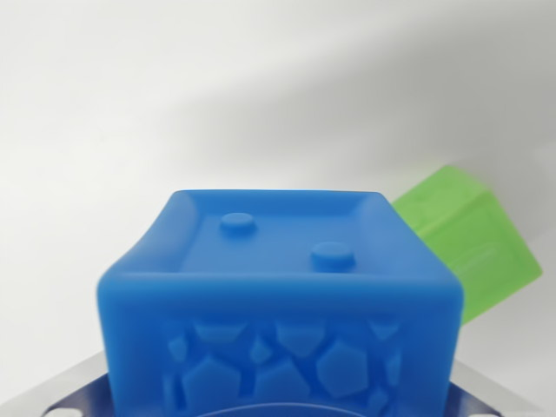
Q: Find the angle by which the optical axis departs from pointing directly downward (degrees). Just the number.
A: 17
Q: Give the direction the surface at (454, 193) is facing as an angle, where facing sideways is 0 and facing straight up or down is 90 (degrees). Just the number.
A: 1
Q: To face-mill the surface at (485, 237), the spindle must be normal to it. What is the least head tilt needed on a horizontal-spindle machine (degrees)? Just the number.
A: 83
